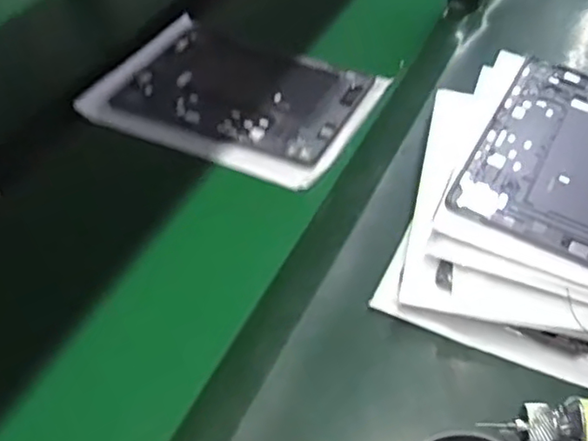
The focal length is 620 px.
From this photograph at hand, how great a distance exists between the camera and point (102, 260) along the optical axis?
601mm

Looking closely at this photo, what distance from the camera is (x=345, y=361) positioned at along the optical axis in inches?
19.75

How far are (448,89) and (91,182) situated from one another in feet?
1.243

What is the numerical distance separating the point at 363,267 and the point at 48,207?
308 millimetres

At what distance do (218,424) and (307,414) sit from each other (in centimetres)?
6.5

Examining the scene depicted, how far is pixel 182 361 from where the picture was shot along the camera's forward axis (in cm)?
55.6

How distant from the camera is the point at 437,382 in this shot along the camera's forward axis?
0.487 metres

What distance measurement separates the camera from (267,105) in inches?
28.37

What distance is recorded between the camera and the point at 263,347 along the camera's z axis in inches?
20.31

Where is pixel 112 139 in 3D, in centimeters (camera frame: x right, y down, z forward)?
(-18.1, -8.3, 70.1)

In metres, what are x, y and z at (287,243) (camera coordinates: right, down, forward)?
(-0.003, 0.023, 0.607)

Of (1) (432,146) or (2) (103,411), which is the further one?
(1) (432,146)

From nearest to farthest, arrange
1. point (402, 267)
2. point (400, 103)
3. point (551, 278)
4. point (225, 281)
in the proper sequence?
point (551, 278), point (402, 267), point (225, 281), point (400, 103)

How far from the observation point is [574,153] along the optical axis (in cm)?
55.3

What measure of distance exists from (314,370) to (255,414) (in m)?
0.056

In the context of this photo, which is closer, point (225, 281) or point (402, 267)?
point (402, 267)

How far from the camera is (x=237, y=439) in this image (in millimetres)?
467

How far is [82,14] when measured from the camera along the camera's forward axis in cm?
112.7

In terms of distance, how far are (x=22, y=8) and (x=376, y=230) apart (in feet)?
2.488

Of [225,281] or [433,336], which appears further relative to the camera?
[225,281]

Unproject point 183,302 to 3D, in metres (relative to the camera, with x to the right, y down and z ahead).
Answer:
(-0.093, 0.074, 0.583)

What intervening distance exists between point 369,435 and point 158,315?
217mm

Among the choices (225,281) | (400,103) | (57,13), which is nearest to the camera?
(225,281)
